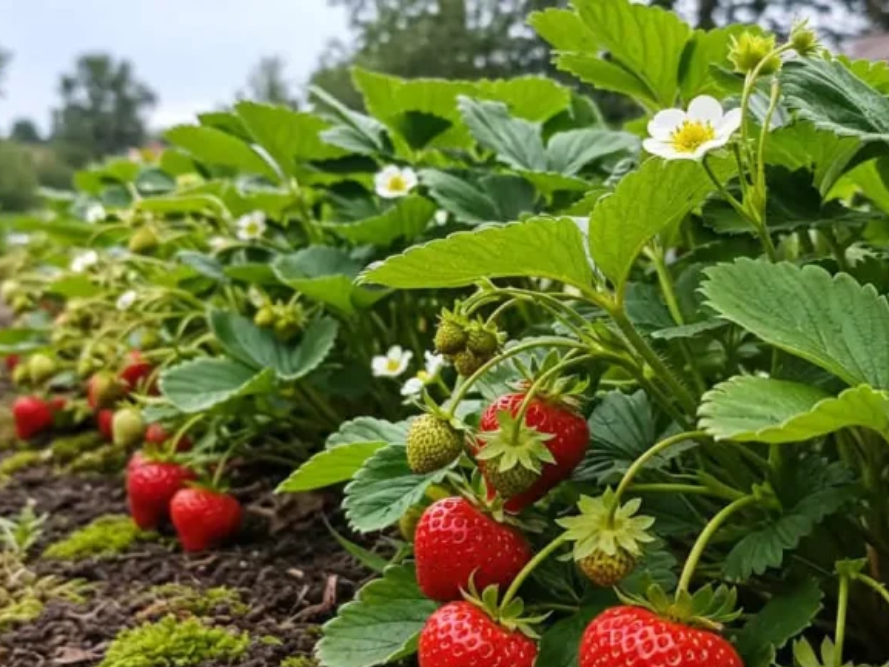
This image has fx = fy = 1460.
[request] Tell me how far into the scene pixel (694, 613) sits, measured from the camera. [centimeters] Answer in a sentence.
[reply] The range from the camera to pixel (694, 613) is 41.0 cm.
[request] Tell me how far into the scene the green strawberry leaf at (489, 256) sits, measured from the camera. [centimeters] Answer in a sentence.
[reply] The range from the camera to the green strawberry leaf at (489, 256) is 42.2 cm.
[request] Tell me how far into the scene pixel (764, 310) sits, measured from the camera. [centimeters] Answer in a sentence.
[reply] The range from the camera to pixel (764, 310) is 39.6 cm.
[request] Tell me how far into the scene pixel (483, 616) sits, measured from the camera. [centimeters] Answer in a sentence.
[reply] The range from the camera to pixel (483, 616) is 44.7 cm.
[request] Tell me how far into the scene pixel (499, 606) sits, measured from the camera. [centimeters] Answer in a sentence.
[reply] The range from the camera to pixel (499, 606) is 45.1 cm.
